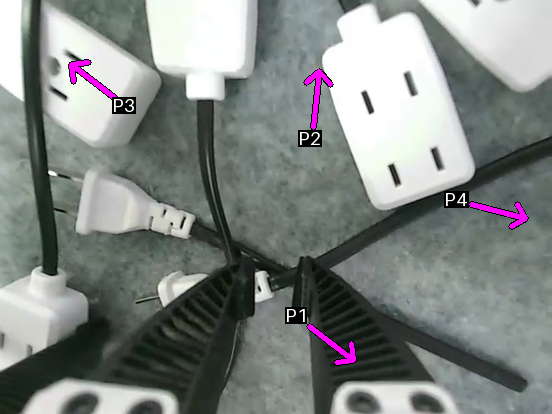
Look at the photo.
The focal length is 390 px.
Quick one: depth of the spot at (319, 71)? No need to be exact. 14 cm
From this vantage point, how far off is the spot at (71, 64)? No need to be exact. 14 cm
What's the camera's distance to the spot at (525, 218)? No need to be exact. 13 cm
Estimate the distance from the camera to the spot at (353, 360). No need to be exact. 9 cm
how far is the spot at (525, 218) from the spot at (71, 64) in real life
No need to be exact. 17 cm
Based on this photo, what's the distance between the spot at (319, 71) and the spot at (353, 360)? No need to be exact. 10 cm
